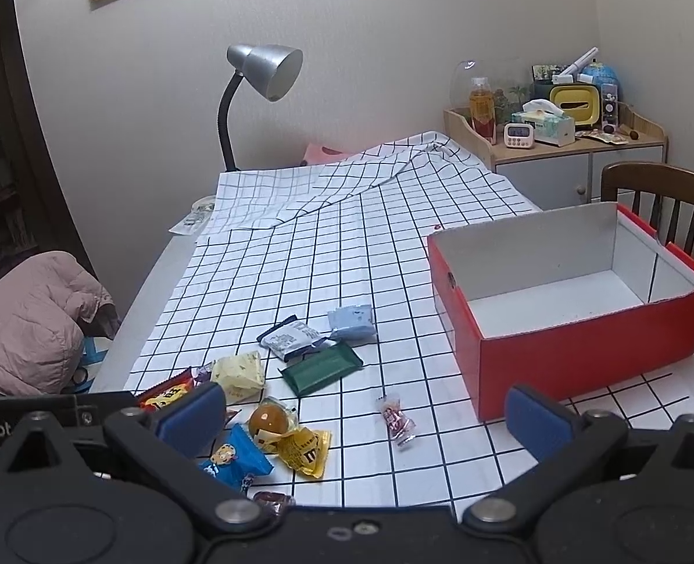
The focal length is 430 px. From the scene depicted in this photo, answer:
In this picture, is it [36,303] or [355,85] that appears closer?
[36,303]

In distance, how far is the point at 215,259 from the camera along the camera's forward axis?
0.844 m

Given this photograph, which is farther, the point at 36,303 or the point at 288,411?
the point at 36,303

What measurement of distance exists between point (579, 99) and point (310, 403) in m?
1.165

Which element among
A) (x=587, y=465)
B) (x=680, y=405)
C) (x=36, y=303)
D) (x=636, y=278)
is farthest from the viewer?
(x=36, y=303)

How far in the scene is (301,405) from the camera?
470 millimetres

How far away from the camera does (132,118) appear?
3.764 feet

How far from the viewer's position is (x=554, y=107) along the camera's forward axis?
993 mm

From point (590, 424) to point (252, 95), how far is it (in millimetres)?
1281

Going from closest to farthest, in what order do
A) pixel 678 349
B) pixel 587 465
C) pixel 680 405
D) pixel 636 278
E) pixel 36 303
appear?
1. pixel 587 465
2. pixel 680 405
3. pixel 678 349
4. pixel 636 278
5. pixel 36 303

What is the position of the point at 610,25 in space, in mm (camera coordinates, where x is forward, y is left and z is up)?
(1051, -857, 858)

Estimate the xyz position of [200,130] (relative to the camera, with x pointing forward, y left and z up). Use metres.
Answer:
(1.196, 0.442, 0.453)

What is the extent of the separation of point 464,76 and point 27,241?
3.247 meters

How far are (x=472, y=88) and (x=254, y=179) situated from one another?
634 millimetres

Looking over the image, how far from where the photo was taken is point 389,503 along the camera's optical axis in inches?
13.62

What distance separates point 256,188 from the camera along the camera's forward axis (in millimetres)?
1096

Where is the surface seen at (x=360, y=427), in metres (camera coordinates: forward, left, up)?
(0.429, -0.013, -0.149)

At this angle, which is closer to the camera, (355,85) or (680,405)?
(680,405)

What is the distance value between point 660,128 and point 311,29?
3.522 feet

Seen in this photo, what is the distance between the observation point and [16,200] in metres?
2.532

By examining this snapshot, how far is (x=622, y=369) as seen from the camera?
1.243ft

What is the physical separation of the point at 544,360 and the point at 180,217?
4.035ft

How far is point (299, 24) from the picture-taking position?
1079 mm
